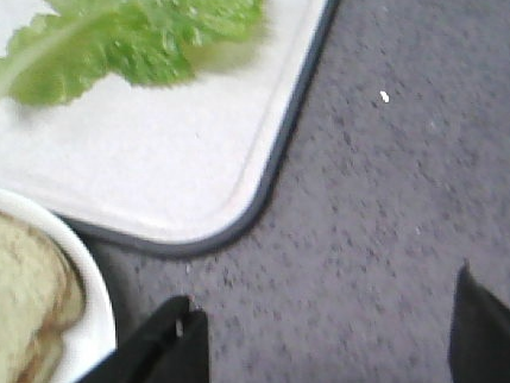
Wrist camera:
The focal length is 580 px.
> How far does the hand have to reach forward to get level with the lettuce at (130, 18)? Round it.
9 in
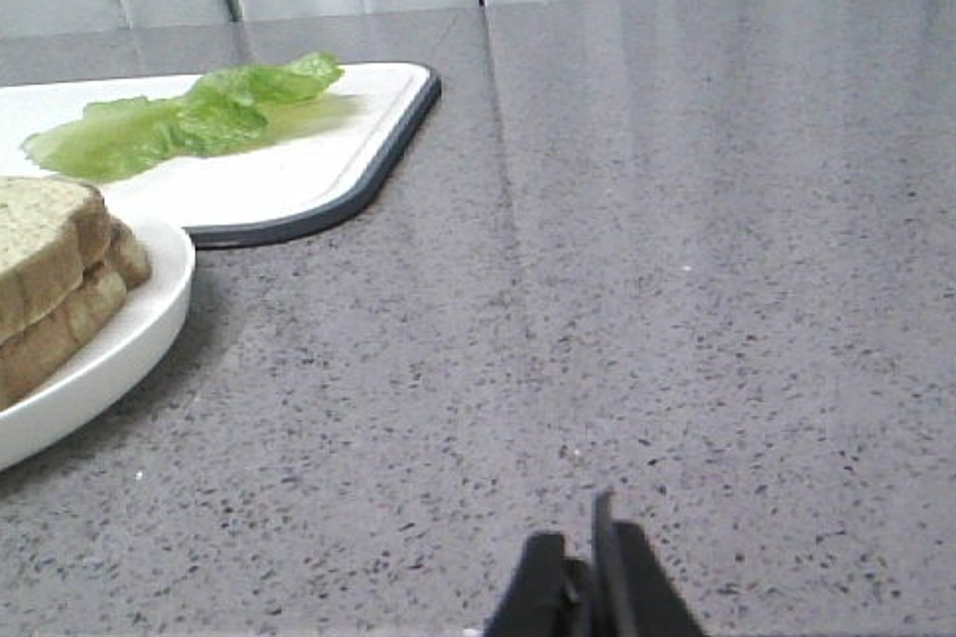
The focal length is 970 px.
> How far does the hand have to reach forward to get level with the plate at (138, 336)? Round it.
6 in
